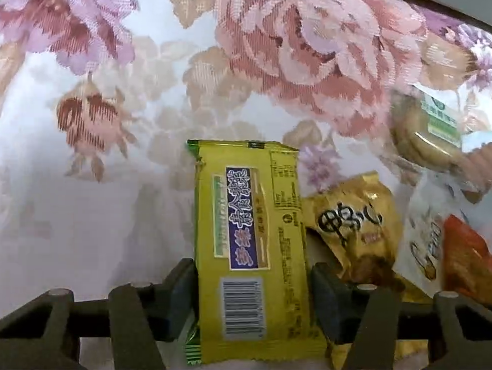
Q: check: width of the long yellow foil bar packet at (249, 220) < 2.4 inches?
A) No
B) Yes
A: B)
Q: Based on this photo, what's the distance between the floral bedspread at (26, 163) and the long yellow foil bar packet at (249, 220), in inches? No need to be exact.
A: 5 inches
